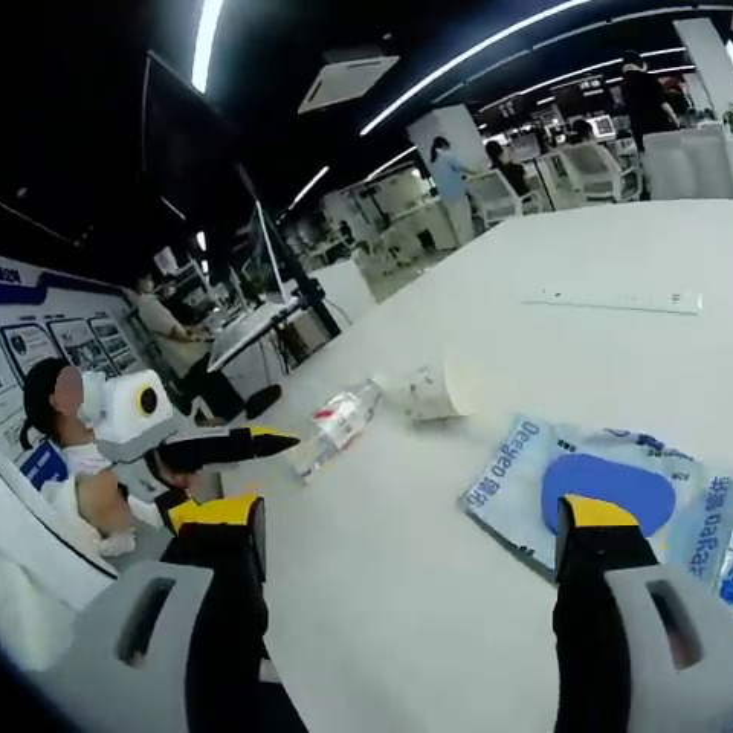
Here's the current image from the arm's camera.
To move the white power strip toward the middle of the image, do I slide it left or right? Answer in JSON. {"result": "left"}
Which of the bottle at x=344, y=416 or the white power strip would come nearer the other if slid rightward in the camera's view? Answer in JSON. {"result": "the bottle"}
